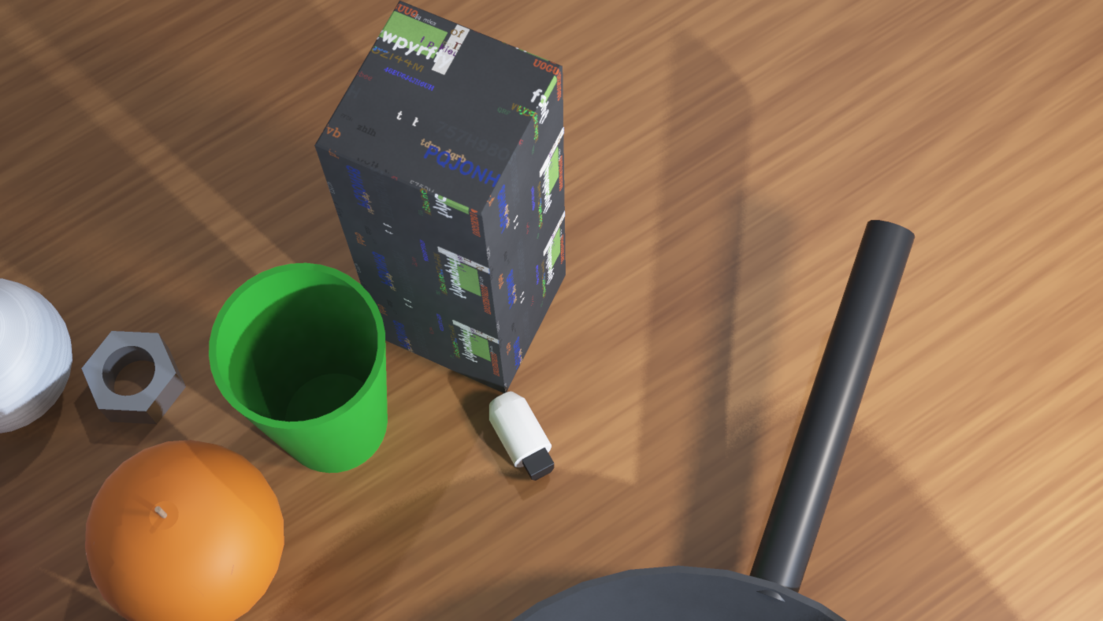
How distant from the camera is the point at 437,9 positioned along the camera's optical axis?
0.820 meters

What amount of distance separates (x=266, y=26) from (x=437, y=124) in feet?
0.931

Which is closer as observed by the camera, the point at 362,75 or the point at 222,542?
the point at 362,75

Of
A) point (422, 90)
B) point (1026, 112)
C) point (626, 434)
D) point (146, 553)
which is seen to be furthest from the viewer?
point (1026, 112)

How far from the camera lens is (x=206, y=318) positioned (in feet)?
2.487

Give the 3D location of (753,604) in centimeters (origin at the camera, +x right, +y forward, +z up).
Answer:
(8.7, 66.9, -12.6)

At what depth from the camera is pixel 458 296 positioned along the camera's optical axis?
2.115 feet

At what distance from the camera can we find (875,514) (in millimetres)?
718

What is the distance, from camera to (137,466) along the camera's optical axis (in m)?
0.659

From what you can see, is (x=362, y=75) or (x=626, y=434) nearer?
(x=362, y=75)

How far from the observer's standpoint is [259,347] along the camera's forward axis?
686 mm

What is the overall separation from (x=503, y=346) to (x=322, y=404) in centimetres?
10.3

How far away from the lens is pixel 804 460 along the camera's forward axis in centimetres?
67.2

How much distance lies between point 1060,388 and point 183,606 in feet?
1.353

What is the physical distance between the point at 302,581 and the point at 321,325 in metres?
0.118

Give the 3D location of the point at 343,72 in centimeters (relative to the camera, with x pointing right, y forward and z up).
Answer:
(-10.7, 80.7, 12.3)

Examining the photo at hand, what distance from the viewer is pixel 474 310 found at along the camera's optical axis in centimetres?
65.1
